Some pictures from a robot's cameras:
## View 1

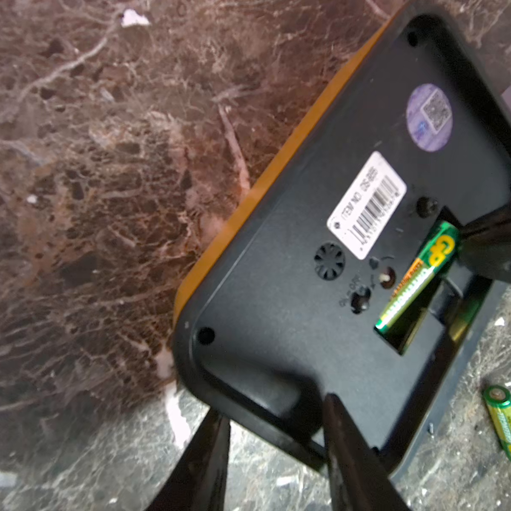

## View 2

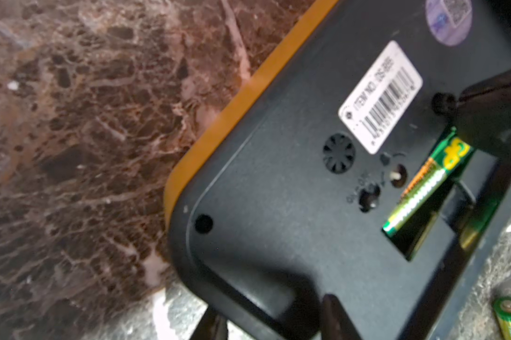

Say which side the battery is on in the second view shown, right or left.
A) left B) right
B
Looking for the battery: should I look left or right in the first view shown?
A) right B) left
A
